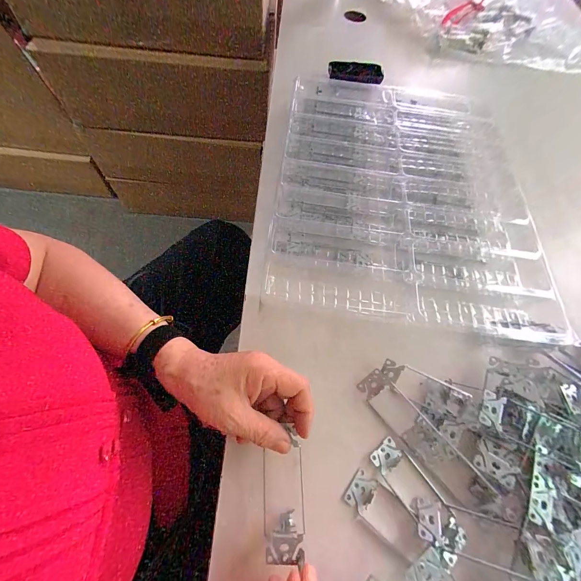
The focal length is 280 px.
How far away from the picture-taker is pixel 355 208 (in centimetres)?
38.9

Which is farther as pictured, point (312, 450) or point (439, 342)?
point (439, 342)

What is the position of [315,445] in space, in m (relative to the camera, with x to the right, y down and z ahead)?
(0.025, 0.162, 0.302)

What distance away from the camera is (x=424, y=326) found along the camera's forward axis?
35.7 cm

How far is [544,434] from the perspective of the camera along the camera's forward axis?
0.294 m

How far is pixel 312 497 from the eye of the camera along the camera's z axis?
283mm

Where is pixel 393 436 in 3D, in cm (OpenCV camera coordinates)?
(10.9, 15.5, 31.2)

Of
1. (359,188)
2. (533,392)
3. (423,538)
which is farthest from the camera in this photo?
(359,188)

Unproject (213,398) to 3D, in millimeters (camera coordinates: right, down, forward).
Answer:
(-68, 95, 249)

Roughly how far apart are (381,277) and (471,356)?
144 mm

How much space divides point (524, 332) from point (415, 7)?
0.820 metres

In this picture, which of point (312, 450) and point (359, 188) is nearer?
point (312, 450)

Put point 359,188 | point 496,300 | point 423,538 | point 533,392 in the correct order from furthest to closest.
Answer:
point 359,188
point 496,300
point 533,392
point 423,538

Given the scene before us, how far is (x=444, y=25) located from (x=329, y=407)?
873mm

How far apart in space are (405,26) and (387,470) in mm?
976

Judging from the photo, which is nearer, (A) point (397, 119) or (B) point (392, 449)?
(B) point (392, 449)

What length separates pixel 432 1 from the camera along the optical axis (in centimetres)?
67.4

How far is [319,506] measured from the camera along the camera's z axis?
0.281 meters

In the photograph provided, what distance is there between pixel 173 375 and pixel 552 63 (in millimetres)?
980

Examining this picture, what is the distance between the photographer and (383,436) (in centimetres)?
31.2

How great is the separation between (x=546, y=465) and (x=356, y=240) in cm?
30.0

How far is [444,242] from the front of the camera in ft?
1.291

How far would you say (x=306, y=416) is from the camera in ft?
0.873
